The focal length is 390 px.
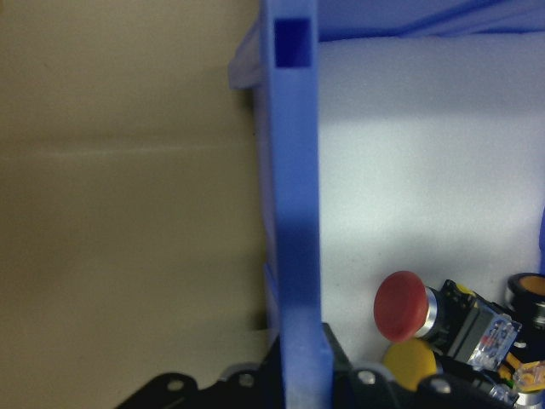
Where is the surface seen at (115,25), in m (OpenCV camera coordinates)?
(-0.093, -0.103, 0.226)

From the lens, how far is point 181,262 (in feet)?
0.872

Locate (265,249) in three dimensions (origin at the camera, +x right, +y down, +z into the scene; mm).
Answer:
(-7, 31, 272)

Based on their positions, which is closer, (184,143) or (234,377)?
(234,377)

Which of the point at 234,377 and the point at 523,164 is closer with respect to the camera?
the point at 234,377

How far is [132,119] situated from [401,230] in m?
0.175

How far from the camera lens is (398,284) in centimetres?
22.7

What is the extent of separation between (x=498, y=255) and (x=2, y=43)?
0.320 metres

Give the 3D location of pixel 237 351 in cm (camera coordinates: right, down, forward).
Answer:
(-2.9, 10.9, 29.0)

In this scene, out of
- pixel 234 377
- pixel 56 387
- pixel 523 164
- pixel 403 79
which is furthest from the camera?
pixel 56 387

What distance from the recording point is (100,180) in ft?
0.807

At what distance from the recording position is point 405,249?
9.21 inches

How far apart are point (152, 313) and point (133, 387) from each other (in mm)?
61

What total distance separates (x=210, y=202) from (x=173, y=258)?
1.82 inches

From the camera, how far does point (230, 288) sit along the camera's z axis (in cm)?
27.6

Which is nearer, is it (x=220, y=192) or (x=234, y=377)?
(x=234, y=377)

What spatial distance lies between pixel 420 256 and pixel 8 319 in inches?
10.56

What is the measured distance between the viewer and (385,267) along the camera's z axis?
23.4cm

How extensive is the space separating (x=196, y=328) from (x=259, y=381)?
17.8 centimetres

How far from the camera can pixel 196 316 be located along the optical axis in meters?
0.277

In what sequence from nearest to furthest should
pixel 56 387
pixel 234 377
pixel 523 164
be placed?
pixel 234 377
pixel 523 164
pixel 56 387

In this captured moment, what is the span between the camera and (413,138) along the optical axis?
0.219 m

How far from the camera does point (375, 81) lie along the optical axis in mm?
208
